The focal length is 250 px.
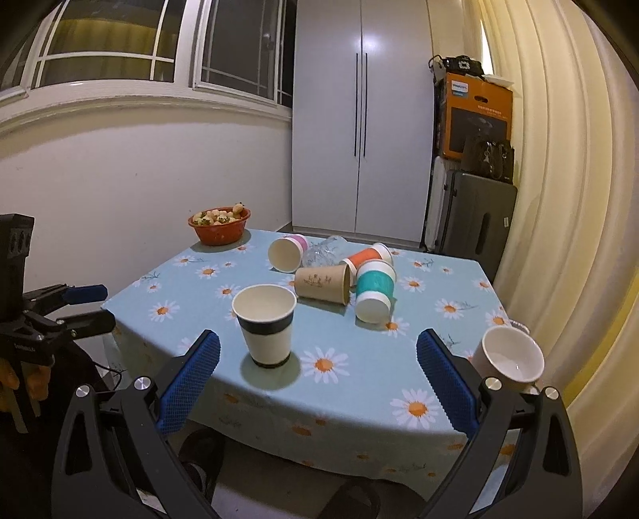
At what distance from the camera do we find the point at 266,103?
4.200 feet

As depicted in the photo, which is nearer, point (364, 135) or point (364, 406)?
point (364, 406)

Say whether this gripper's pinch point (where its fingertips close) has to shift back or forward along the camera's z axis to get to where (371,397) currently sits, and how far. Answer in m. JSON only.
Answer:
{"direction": "forward", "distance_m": 0.128}

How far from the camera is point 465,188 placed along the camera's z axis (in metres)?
1.016

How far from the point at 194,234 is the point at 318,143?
1.125m

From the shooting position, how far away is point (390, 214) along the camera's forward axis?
1704 millimetres

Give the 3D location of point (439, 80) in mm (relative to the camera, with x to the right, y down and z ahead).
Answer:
(784, -1183, 1076)

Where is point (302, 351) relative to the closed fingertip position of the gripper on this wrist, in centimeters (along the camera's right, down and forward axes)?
(-2.1, 8.2, 19.8)

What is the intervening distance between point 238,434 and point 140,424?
1.392 ft

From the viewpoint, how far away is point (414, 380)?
0.274 meters

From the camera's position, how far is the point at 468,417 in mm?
56

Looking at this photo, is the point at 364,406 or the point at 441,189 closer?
the point at 364,406

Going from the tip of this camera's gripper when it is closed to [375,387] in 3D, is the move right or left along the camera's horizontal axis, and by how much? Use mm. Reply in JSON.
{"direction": "right", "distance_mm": 71}

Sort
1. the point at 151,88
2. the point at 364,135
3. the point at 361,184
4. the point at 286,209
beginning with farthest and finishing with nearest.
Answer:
the point at 286,209
the point at 361,184
the point at 364,135
the point at 151,88

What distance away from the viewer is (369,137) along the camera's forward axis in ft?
4.932

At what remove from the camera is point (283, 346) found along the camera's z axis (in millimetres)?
285

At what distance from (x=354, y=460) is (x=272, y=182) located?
64.28 inches

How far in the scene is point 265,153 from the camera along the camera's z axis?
1433 millimetres

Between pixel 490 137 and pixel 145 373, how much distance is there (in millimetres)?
1710

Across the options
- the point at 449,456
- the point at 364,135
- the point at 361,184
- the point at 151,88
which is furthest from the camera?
the point at 361,184

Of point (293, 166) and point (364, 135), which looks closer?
point (364, 135)

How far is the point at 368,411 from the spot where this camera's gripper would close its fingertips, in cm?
17.9

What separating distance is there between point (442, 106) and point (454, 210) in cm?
69.3

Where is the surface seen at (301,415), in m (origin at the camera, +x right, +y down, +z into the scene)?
(-0.017, 0.175, 0.248)

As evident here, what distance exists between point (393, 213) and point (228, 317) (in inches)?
61.19

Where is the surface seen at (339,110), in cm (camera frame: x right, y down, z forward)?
(16.4, -108.9, 147.4)

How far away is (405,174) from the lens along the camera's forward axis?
1.541 metres
